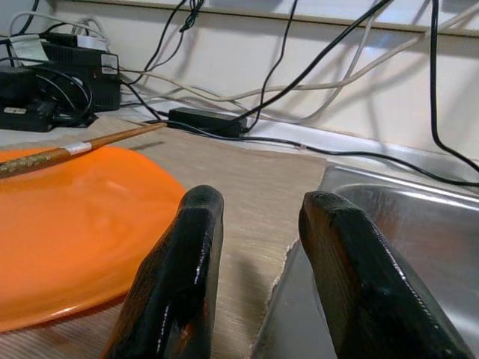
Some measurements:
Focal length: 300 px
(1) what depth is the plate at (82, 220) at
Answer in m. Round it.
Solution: 0.20
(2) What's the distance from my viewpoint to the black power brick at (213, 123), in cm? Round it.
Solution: 52
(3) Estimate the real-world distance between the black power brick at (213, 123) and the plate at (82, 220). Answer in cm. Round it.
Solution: 35
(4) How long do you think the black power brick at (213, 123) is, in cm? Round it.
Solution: 14
